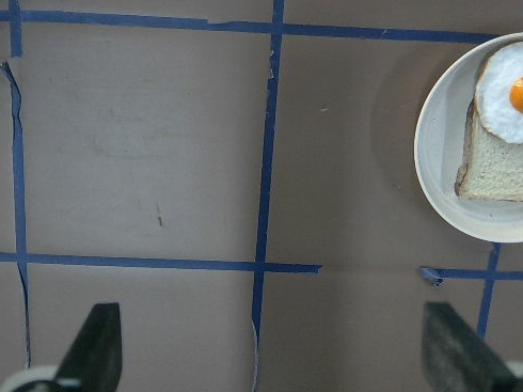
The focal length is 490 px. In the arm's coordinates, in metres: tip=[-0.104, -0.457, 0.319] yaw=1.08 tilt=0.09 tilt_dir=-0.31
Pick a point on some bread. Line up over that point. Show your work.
Bread: at (500, 170)
Spot straight below the gripper: (236, 133)
Gap right in the picture ~ 0.252 m
Gap up in the picture ~ -0.037 m
Picture right, in the arm's axes = (cos(yaw), sin(yaw)) = (cos(1.08), sin(1.08)) = (0.471, 0.882)
Picture up, in the arm's axes = (-sin(yaw), cos(yaw)) = (-0.882, 0.471)
Move = gap right * picture right + gap up * picture up = 0.252 * (0.471, 0.882) + (-0.037) * (-0.882, 0.471) = (0.151, 0.205) m
Goal = tip + move = (-0.104, -0.457) + (0.151, 0.205) = (0.047, -0.252) m
Distance to move = sqrt(0.151**2 + 0.205**2) = 0.255 m
Lined up already (within 0.02 m)? 0.255 >= 0.02, so no
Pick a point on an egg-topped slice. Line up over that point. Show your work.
Egg-topped slice: at (521, 88)
Spot straight below the gripper: (236, 133)
Gap right in the picture ~ 0.256 m
Gap up in the picture ~ 0.044 m
Picture right, in the arm's axes = (cos(yaw), sin(yaw)) = (cos(1.08), sin(1.08)) = (0.471, 0.882)
Picture up, in the arm's axes = (-sin(yaw), cos(yaw)) = (-0.882, 0.471)
Move = gap right * picture right + gap up * picture up = 0.256 * (0.471, 0.882) + 0.044 * (-0.882, 0.471) = (0.082, 0.247) m
Goal = tip + move = (-0.104, -0.457) + (0.082, 0.247) = (-0.022, -0.210) m
Distance to move = sqrt(0.082**2 + 0.247**2) = 0.260 m
Lined up already (within 0.02 m)? 0.260 >= 0.02, so no
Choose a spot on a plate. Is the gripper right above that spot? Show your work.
Plate: at (497, 221)
Spot straight below the gripper: (236, 133)
Gap right in the picture ~ 0.262 m
Gap up in the picture ~ -0.093 m
Picture right, in the arm's axes = (cos(yaw), sin(yaw)) = (cos(1.08), sin(1.08)) = (0.471, 0.882)
Picture up, in the arm's axes = (-sin(yaw), cos(yaw)) = (-0.882, 0.471)
Move = gap right * picture right + gap up * picture up = 0.262 * (0.471, 0.882) + (-0.093) * (-0.882, 0.471) = (0.205, 0.187) m
Goal = tip + move = (-0.104, -0.457) + (0.205, 0.187) = (0.101, -0.270) m
Distance to move = sqrt(0.205**2 + 0.187**2) = 0.277 m
Lined up (within 0.02 m)? 0.277 >= 0.02, so no
